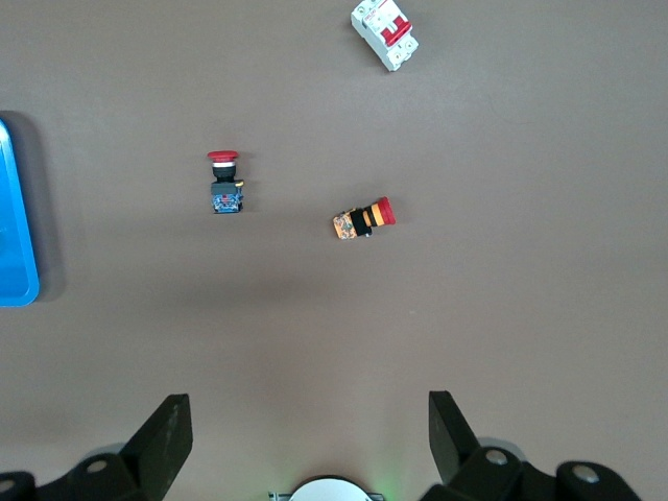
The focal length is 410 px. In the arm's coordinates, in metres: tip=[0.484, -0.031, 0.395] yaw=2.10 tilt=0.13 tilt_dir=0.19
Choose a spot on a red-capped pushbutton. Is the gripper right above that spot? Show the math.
Red-capped pushbutton: pixel (223, 181)
Spot straight below the gripper: (338, 228)
Error right in the picture ≈ -0.146 m
Error up in the picture ≈ 0.063 m
Picture right, in the arm's axes = (cos(yaw), sin(yaw)) = (cos(2.10), sin(2.10)) = (-0.505, 0.863)
Picture up, in the arm's axes = (-sin(yaw), cos(yaw)) = (-0.863, -0.505)
Move = error right × picture right + error up × picture up = -0.146 × (-0.505, 0.863) + 0.063 × (-0.863, -0.505) = (0.019, -0.158) m
Target = tip + move = (0.484, -0.031) + (0.019, -0.158) = (0.503, -0.189) m
Distance to move = √(0.019² + (-0.158)²) = 0.159 m
Lined up (within 0.02 m)? 0.159 ≥ 0.02, so no
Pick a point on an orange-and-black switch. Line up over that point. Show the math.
Orange-and-black switch: pixel (363, 219)
Spot straight below the gripper: (338, 228)
Error right in the picture ≈ 0.033 m
Error up in the picture ≈ 0.013 m
Picture right, in the arm's axes = (cos(yaw), sin(yaw)) = (cos(2.10), sin(2.10)) = (-0.505, 0.863)
Picture up, in the arm's axes = (-sin(yaw), cos(yaw)) = (-0.863, -0.505)
Move = error right × picture right + error up × picture up = 0.033 × (-0.505, 0.863) + 0.013 × (-0.863, -0.505) = (-0.028, 0.022) m
Target = tip + move = (0.484, -0.031) + (-0.028, 0.022) = (0.456, -0.009) m
Distance to move = √((-0.028)² + 0.022²) = 0.036 m
Already lined up (within 0.02 m)? 0.036 ≥ 0.02, so no
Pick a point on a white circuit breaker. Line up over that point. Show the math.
White circuit breaker: pixel (386, 31)
Spot straight below the gripper: (338, 228)
Error right in the picture ≈ 0.055 m
Error up in the picture ≈ 0.224 m
Picture right, in the arm's axes = (cos(yaw), sin(yaw)) = (cos(2.10), sin(2.10)) = (-0.505, 0.863)
Picture up, in the arm's axes = (-sin(yaw), cos(yaw)) = (-0.863, -0.505)
Move = error right × picture right + error up × picture up = 0.055 × (-0.505, 0.863) + 0.224 × (-0.863, -0.505) = (-0.221, -0.066) m
Target = tip + move = (0.484, -0.031) + (-0.221, -0.066) = (0.263, -0.097) m
Distance to move = √((-0.221)² + (-0.066)²) = 0.231 m
Already lined up (within 0.02 m)? 0.231 ≥ 0.02, so no
